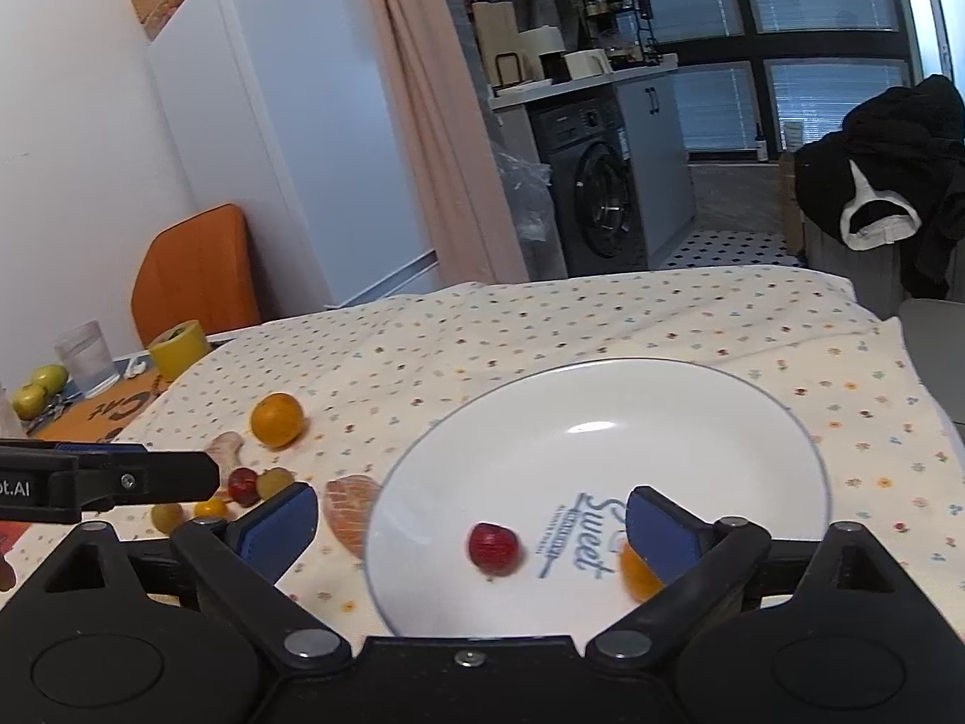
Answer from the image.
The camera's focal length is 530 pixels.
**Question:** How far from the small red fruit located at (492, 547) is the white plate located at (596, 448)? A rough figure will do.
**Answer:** 9 centimetres.

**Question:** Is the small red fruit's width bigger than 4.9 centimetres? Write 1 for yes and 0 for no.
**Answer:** 0

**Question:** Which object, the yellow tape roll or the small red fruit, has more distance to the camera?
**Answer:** The yellow tape roll.

